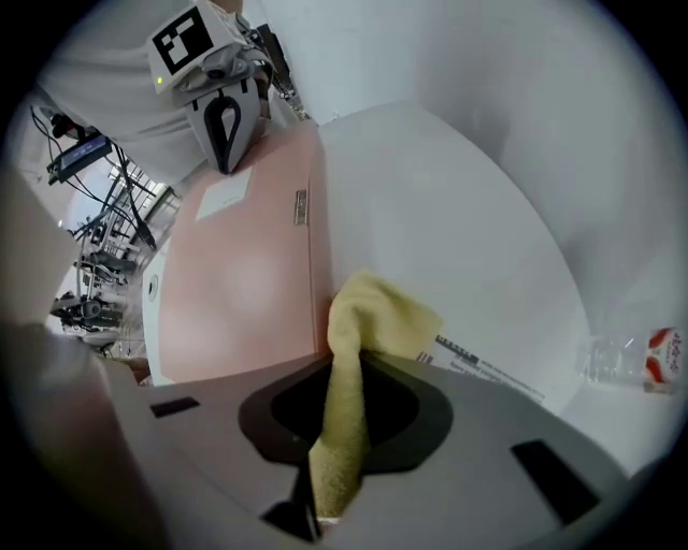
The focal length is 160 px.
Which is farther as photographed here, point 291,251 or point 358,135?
point 358,135

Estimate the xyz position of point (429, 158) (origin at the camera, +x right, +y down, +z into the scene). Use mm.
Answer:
(110, -153, 176)

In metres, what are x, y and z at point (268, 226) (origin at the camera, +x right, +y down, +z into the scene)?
(-0.063, -0.038, 0.121)

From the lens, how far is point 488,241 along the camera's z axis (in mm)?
137

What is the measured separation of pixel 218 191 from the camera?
0.15 m

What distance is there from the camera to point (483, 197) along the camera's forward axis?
150 millimetres

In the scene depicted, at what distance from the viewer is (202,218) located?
0.14 meters

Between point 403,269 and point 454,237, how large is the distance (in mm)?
64

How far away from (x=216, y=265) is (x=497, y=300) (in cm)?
25.9

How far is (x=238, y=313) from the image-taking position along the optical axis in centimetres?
10.9

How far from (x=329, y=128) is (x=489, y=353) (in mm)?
368

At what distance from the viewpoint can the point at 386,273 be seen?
14.4 cm

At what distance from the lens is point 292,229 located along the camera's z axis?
0.12 meters

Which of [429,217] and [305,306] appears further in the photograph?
[429,217]

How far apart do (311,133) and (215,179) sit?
0.442 feet

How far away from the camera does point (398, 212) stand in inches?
6.40

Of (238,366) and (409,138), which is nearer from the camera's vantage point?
(238,366)

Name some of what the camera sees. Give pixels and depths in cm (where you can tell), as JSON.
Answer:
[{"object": "printed paper", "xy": [478, 360], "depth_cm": 9.6}, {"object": "yellow cloth", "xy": [371, 322]}, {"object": "water bottle", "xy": [645, 360]}]
